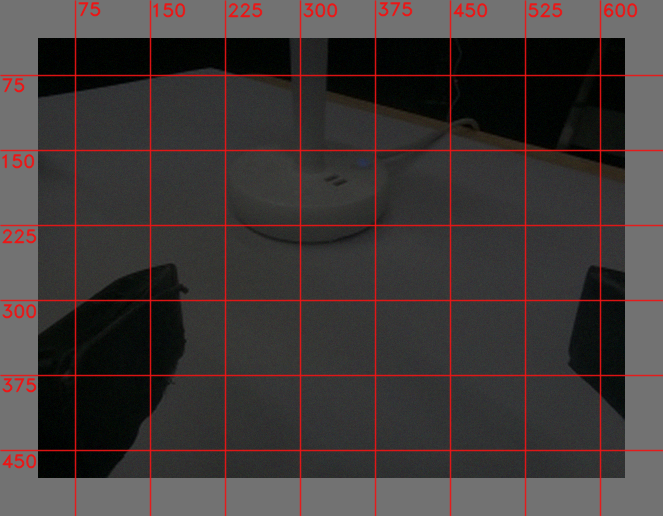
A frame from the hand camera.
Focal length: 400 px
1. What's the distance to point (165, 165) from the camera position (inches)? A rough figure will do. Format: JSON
{"answer_in": 14}
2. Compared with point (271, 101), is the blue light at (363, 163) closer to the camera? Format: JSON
{"answer": true}
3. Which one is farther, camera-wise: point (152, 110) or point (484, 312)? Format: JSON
{"answer": "point (152, 110)"}
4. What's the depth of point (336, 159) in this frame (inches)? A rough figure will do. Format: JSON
{"answer_in": 12}
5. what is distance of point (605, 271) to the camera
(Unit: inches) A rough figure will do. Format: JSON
{"answer_in": 3}
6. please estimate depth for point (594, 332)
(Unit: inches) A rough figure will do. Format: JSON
{"answer_in": 3}
